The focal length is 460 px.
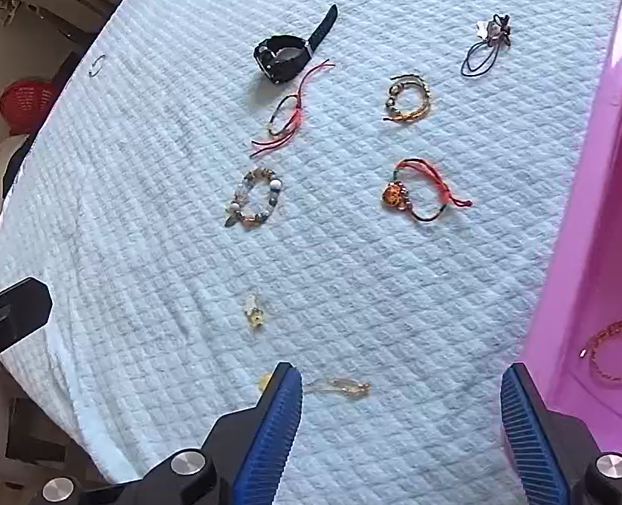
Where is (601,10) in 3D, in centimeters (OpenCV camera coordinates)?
(31.4, -28.7, 38.9)

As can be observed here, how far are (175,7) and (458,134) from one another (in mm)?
640

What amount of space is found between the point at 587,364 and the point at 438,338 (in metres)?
0.124

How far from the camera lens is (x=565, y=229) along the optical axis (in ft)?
0.566

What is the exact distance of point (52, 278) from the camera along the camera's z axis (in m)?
0.634

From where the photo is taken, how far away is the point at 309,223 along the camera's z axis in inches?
17.68

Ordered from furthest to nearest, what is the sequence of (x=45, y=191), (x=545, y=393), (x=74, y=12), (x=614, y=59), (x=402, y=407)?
(x=74, y=12) → (x=45, y=191) → (x=402, y=407) → (x=614, y=59) → (x=545, y=393)

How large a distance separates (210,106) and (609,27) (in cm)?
50.4

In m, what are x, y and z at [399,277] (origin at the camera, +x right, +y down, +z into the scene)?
(0.076, 0.021, 0.388)

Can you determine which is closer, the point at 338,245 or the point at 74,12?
the point at 338,245

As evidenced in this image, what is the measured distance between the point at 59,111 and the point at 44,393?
0.568 meters

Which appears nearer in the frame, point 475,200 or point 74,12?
point 475,200

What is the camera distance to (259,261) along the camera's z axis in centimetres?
46.3

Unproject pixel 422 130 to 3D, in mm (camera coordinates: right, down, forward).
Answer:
(107, -122, 431)

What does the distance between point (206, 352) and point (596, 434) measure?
1.212ft

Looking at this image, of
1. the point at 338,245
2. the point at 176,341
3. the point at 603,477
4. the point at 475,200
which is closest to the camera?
the point at 603,477

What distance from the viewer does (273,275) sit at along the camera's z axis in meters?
0.449

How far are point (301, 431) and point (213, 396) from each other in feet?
0.337

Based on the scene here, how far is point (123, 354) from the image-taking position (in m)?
0.509

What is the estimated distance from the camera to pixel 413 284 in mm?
381

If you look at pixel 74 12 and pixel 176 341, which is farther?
pixel 74 12

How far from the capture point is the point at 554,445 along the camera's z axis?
7.7 cm

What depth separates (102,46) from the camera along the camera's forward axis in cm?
84.2
